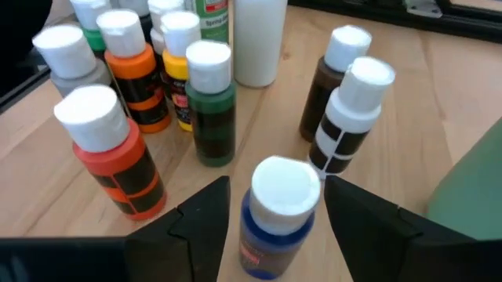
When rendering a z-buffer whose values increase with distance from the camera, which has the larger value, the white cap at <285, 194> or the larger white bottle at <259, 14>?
The larger white bottle.
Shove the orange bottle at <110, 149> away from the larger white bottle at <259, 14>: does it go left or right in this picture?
Left.
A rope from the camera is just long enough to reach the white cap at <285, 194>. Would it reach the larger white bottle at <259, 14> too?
No.
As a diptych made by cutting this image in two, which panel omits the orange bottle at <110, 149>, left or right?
Right.
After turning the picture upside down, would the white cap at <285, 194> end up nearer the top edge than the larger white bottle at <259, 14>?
Yes.
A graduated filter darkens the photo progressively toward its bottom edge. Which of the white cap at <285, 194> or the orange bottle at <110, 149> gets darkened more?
The white cap.
